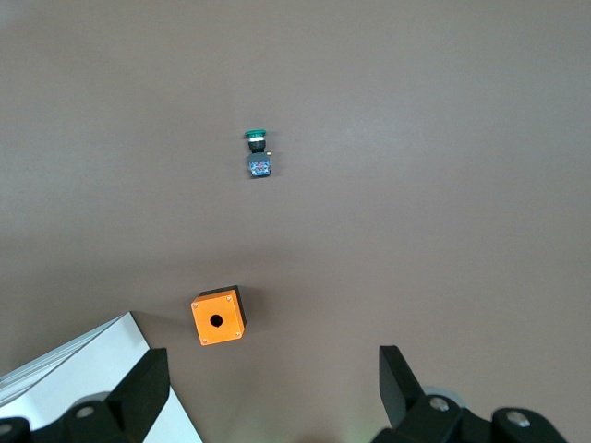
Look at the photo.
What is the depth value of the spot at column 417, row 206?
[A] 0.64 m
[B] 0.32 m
A
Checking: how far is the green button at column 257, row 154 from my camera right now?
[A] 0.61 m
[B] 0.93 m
A
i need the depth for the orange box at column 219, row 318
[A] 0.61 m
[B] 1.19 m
A
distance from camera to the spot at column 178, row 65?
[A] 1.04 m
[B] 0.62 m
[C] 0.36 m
B
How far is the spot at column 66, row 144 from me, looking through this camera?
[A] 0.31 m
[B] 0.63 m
B
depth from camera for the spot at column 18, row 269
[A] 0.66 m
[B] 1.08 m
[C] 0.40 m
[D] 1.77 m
A
